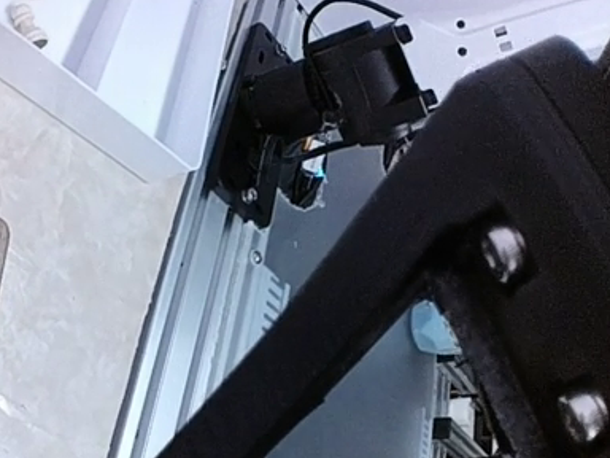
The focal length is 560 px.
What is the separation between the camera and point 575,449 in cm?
4.9

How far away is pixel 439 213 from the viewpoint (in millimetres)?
54

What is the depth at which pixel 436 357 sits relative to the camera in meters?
0.763

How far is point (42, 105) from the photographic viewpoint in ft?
0.910

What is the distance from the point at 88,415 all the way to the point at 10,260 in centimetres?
9.1

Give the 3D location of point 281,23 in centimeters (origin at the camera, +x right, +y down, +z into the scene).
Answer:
(-2.0, -21.7, 56.8)

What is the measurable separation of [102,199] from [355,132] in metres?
0.180

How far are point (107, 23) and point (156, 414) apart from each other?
24.4 centimetres

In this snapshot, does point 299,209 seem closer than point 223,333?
No

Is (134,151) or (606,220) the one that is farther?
(134,151)

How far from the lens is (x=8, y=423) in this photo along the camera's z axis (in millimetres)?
224

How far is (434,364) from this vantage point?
0.758 metres

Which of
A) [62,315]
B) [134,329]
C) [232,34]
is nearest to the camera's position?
[62,315]

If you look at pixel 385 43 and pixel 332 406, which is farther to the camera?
pixel 332 406

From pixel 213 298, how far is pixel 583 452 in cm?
34.1

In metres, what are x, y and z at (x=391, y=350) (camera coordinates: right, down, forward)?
(0.100, 0.136, 0.625)

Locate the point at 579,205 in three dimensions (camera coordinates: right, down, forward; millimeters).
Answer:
(25, -3, 48)

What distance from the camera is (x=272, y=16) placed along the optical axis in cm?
55.3

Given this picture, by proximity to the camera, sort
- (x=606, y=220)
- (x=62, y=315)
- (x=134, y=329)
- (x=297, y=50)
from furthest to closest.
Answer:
(x=297, y=50) > (x=134, y=329) > (x=62, y=315) > (x=606, y=220)

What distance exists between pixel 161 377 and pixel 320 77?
23.3 cm

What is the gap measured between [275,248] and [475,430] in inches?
22.41

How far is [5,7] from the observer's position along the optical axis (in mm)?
265

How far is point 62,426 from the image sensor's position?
0.250m
